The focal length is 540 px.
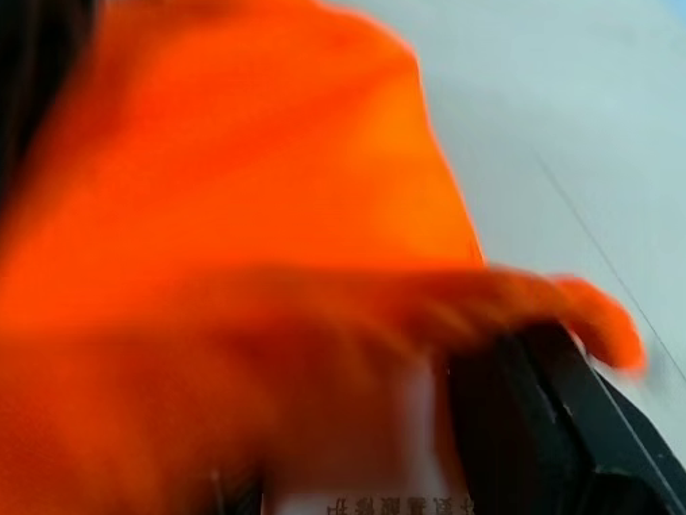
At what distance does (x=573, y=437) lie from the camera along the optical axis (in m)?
0.064

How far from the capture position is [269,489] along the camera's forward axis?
0.272 feet

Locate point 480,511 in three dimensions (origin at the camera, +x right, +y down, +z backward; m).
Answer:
(0.020, 0.038, -0.080)

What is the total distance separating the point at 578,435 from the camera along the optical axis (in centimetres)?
6.3

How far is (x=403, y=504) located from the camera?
0.283ft

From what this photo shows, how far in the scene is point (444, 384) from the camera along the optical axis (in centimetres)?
9.0

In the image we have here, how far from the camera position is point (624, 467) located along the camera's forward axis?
0.199 feet

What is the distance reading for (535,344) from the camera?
7.3cm

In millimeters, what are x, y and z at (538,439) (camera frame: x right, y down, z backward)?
(23, 21, -64)

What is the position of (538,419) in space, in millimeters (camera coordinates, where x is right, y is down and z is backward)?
(23, 20, -65)

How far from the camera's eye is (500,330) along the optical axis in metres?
0.075

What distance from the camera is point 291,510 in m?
0.085

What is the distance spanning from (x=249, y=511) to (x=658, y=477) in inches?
1.94
